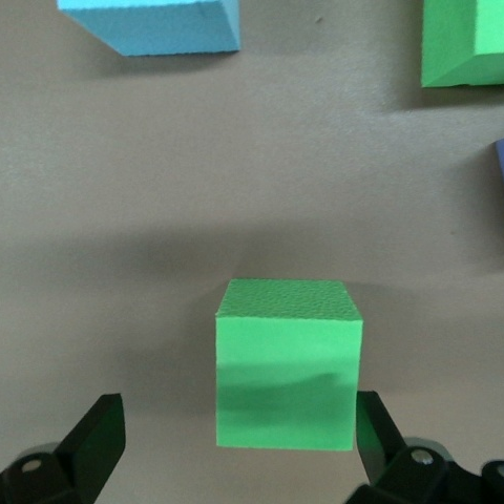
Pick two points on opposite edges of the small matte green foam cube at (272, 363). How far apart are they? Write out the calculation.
Physical size ≈ 5.7 cm
Edges: (217, 362), (358, 366)
Size in pixels = √((358 - 217)² + (366 - 362)²) = 141 px
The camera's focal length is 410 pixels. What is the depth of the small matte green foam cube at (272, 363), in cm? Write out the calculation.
Depth = focal length × physical size / size in pixels = 410 × 5.7 / 141 = 16.6 cm
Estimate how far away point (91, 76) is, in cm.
20.2
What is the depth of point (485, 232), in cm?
20.9
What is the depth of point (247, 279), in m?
0.217
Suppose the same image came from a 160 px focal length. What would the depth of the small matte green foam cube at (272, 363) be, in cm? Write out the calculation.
Depth = focal length × physical size / size in pixels = 160 × 5.7 / 141 = 6.5 cm
